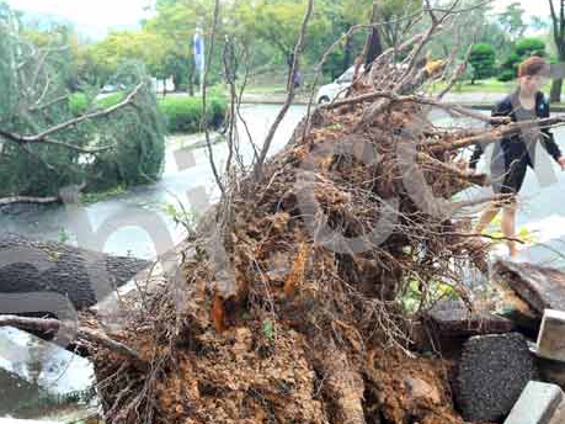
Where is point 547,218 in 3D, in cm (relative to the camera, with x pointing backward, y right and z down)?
(-675, 279, 11)

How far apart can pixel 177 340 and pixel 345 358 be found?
713mm

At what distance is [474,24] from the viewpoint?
3.28 m

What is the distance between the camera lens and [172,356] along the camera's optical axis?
6.71 ft

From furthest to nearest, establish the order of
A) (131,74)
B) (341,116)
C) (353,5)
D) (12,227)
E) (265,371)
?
(353,5) > (131,74) > (12,227) > (341,116) > (265,371)

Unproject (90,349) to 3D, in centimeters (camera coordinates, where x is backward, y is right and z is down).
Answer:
(-215, -79, 57)

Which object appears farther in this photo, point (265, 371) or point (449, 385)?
point (449, 385)

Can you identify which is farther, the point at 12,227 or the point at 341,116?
the point at 12,227

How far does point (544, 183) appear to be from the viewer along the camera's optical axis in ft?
26.9

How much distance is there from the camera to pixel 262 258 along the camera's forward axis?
7.51 feet

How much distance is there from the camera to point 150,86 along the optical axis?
8308 mm

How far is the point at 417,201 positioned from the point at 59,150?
19.0ft

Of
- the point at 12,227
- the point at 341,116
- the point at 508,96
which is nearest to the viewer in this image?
the point at 341,116

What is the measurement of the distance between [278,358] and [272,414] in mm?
209

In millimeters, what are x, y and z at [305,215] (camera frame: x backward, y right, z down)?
(-2399, 83, 17)

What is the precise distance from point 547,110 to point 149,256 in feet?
12.1

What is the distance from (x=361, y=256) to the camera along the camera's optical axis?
8.54ft

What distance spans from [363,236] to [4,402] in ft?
8.13

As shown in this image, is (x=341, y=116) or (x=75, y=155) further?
(x=75, y=155)

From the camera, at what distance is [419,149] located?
114 inches

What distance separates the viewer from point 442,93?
308 cm

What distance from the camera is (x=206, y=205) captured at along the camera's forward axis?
8.98 ft

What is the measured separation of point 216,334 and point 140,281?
63 centimetres
